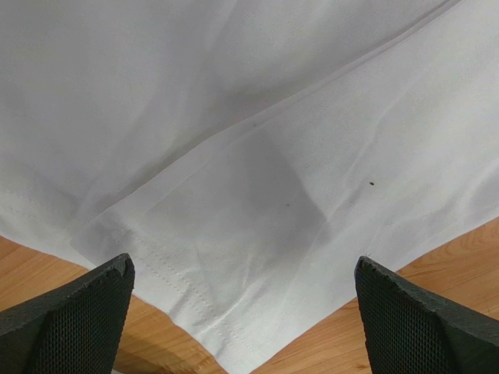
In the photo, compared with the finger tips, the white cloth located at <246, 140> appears higher.
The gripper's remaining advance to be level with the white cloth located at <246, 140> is 3 cm.
